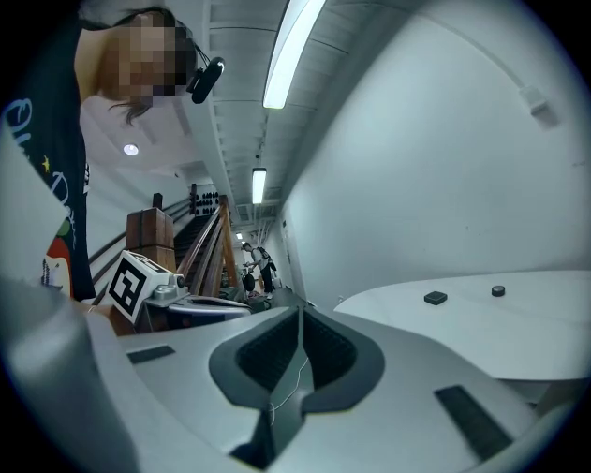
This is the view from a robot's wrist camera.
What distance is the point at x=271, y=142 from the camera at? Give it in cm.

184.0

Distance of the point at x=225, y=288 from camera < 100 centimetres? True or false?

false

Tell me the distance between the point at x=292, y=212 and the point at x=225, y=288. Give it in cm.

180.5

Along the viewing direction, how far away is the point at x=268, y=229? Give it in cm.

475.1

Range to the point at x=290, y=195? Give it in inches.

106.0

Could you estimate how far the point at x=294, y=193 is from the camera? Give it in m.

2.492

